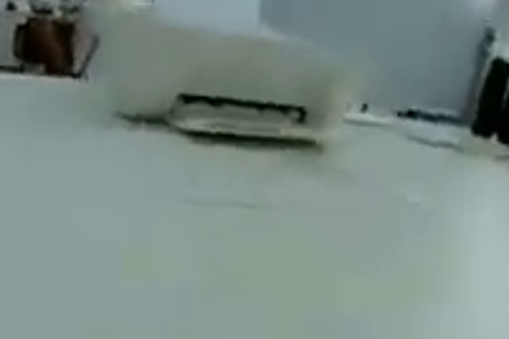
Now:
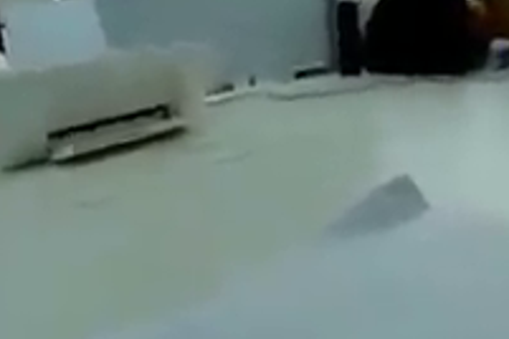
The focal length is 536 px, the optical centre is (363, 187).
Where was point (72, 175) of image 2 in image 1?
[186, 149]
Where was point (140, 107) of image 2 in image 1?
[277, 101]
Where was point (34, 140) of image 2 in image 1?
[160, 96]
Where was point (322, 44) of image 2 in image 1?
[461, 93]
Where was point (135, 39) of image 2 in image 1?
[291, 26]
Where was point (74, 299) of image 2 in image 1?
out of view
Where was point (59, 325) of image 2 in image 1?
out of view
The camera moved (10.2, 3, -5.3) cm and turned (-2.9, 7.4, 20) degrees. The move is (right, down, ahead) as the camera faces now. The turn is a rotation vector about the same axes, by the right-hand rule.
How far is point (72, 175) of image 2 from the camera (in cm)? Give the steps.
In image 1: (186, 149)
Lens distortion: too large to triangulate
Estimated depth ≈ 64.1 cm
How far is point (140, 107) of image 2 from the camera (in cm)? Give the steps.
In image 1: (277, 101)
Lens distortion: too large to triangulate
Estimated depth ≈ 88.3 cm
